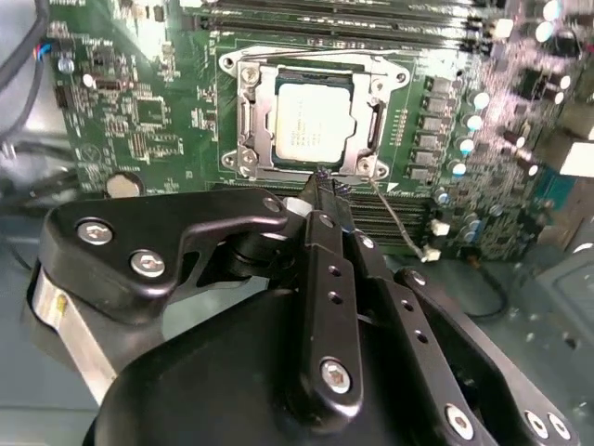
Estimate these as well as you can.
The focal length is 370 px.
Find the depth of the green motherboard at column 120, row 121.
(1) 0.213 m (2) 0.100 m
1
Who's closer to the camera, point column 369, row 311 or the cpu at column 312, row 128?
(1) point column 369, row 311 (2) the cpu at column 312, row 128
1
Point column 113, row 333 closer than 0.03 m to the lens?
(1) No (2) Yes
1
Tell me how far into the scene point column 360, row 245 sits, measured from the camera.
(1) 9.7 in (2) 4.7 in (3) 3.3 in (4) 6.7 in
2
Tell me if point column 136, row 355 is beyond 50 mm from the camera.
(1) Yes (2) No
1
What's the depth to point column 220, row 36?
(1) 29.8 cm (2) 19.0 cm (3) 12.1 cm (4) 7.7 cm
2
